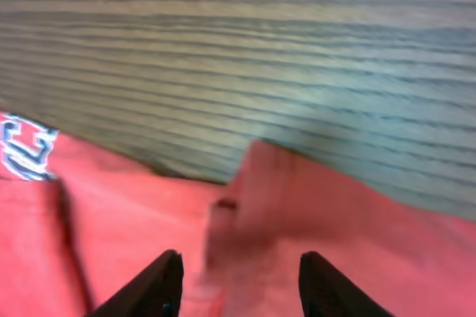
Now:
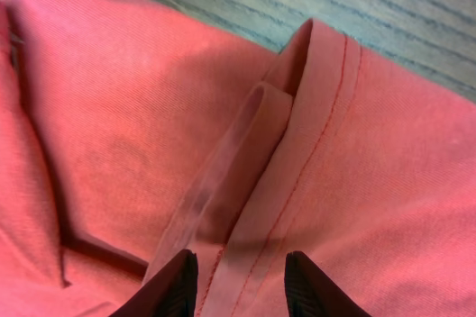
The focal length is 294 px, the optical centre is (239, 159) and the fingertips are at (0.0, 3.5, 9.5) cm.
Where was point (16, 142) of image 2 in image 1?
[59, 272]
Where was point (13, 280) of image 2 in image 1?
out of view
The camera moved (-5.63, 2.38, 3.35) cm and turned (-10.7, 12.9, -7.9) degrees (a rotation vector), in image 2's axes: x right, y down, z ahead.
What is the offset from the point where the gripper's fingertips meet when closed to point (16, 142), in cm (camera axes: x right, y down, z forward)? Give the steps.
Match in image 1: (59, 272)
Lens distortion: small
With the camera's turn undone = (59, 272) rotated by (10.7, -12.9, 7.9) degrees = (-49, 194)
Shift in x = -49 - 16 = -65 px
Pixels from centre = -49 - 239 = -288 px
Depth = (focal length * move right - pixels from centre * move ahead) / shift = (294 * (-5.63) - (-288) * 3.35) / (-65) = (-1655.22 - (-964.8)) / (-65) = -690.42 / (-65) = 10.6 cm
Right of the camera = (x - centre x) * depth / focal length = (16 - 239) * 10.6 / 294 = -8.0 cm
Down from the camera = (y - centre y) * depth / focal length = (142 - 159) * 10.6 / 294 = -0.6 cm
Offset = (right, down, depth) - fingertips = (-8.0, -0.6, 10.6) - (0.0, 3.5, 9.5) = (-8.0, -4.1, 1.1) cm
Between the fingers? no
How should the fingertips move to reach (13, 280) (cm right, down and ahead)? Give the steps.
Match in image 1: out of view, so can't triangulate
Depth ≈ 11.2 cm
Right of the camera ≈ -8.8 cm
Down from the camera ≈ 4.7 cm
Offset = (right, down, depth) - fingertips = (-8.8, 4.7, 11.2) - (0.0, 3.5, 9.5) = (-8.8, 1.2, 1.7) cm
Between the fingers? no
